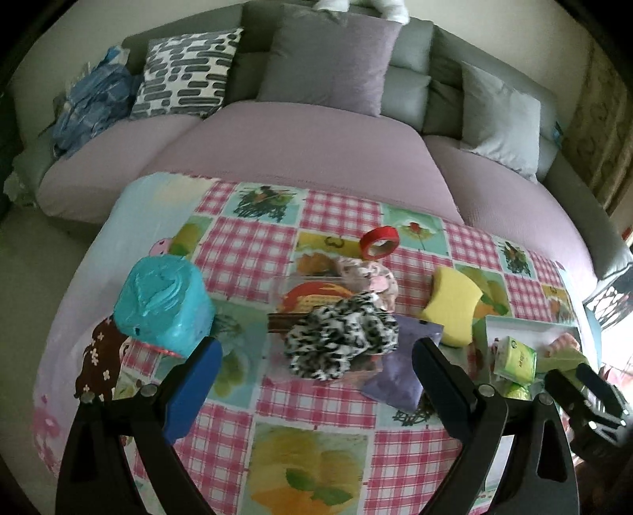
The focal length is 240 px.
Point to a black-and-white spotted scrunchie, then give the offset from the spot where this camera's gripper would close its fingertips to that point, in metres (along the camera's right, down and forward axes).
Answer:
(340, 337), offset (0.017, 0.009, 0.028)

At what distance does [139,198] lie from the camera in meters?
0.348

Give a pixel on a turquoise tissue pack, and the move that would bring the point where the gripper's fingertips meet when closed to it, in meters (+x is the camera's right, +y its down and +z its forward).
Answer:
[162, 301], offset (-0.125, -0.011, 0.039)

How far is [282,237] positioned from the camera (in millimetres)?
332

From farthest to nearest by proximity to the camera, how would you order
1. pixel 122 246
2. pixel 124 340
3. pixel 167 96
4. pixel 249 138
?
1. pixel 167 96
2. pixel 249 138
3. pixel 122 246
4. pixel 124 340

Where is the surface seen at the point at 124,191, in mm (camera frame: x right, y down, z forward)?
(-387, -164, 359)

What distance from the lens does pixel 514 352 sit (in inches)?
8.18

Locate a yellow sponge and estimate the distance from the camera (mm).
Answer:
(455, 304), 263 mm

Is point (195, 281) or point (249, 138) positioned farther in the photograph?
point (249, 138)

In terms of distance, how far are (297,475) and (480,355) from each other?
10.02 inches

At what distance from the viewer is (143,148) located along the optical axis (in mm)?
502

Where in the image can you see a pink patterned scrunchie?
(371, 277)

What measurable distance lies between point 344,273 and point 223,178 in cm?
30.6

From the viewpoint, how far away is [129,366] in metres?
0.206

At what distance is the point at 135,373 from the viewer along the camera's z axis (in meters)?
0.203

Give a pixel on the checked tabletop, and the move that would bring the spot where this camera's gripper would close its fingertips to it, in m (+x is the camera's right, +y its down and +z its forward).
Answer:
[300,400], offset (-0.015, 0.093, 0.089)

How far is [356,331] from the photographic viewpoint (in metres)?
0.161

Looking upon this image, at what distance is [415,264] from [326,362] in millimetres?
229

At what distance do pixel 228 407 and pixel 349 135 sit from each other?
0.620m

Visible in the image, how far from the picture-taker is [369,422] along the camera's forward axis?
21.0 cm

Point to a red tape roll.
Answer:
[378, 241]

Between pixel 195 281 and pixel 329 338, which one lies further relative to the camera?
pixel 195 281

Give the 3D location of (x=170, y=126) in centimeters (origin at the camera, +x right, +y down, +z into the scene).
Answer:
(-46.8, -47.0, 58.0)
